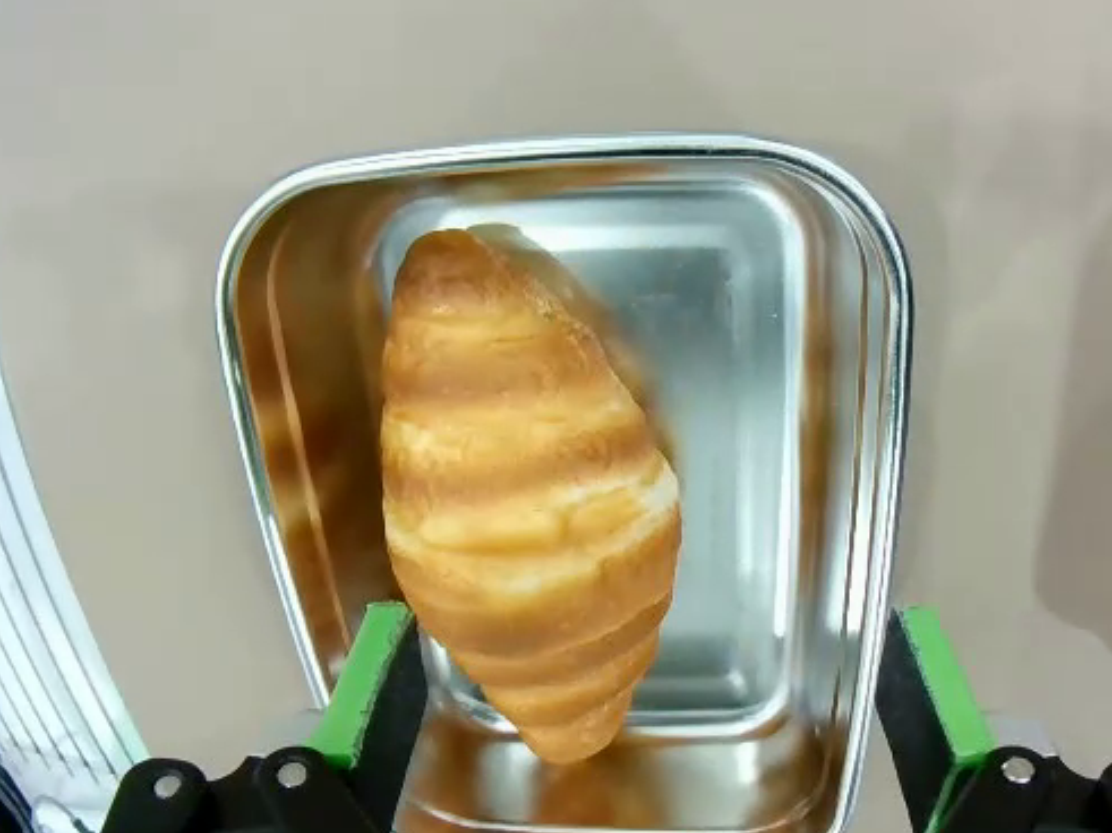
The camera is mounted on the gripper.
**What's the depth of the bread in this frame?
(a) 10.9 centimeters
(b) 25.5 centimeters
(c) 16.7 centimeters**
(c)

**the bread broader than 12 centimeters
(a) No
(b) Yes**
(a)

